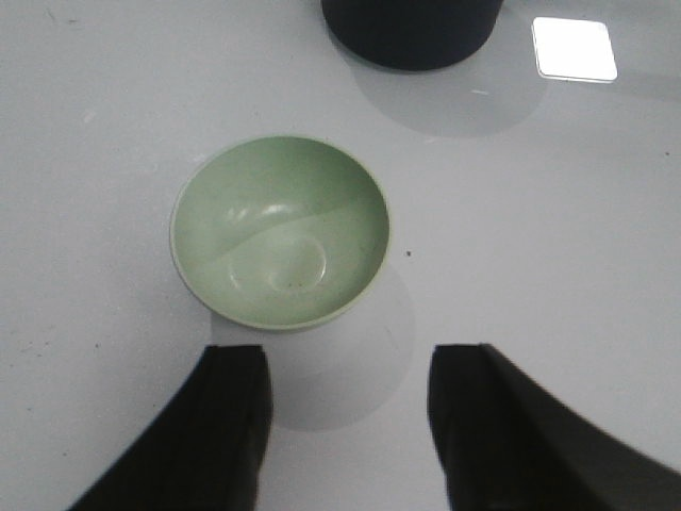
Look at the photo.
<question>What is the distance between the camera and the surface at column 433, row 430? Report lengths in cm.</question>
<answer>That's 10.8 centimetres.</answer>
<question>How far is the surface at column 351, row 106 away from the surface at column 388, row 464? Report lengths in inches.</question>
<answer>About 11.1 inches.</answer>
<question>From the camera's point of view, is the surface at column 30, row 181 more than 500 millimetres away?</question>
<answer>No</answer>
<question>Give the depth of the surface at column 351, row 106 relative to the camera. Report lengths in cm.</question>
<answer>Somewhere near 44.7 centimetres.</answer>
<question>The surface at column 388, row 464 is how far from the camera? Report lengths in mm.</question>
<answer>The surface at column 388, row 464 sits about 317 millimetres away.</answer>
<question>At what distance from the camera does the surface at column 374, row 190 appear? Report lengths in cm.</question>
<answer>The depth is 34.5 centimetres.</answer>
